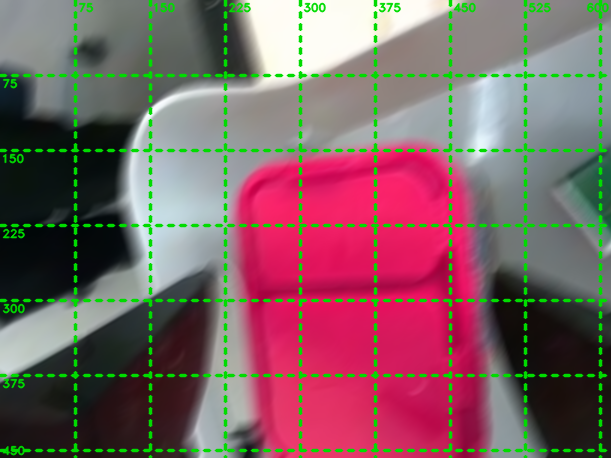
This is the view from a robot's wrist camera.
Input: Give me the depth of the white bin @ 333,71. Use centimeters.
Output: That's 13.3 centimetres.
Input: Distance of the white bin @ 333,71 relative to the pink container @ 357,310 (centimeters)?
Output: About 6.4 centimetres, straight-line.
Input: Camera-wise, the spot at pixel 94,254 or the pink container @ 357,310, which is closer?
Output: The pink container @ 357,310, by the look of it.
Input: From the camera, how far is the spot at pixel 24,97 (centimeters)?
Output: 80.5 centimetres, roughly.
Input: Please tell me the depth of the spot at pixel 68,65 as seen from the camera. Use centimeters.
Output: Depth: 129.3 centimetres.
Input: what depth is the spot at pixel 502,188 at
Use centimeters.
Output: 16.7 centimetres or so.
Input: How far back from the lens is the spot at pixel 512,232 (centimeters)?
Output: I'd say 16.8 centimetres.
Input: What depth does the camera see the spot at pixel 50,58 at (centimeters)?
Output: It's about 135.2 centimetres away.
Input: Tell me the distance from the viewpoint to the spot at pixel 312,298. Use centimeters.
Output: 10.6 centimetres from the camera.
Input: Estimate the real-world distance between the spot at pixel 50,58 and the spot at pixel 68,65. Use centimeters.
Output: It comes to 10.1 centimetres.
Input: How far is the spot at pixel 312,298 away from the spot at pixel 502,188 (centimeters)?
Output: Around 9.1 centimetres, point to point.
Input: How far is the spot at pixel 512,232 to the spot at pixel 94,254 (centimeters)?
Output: About 79.0 centimetres.
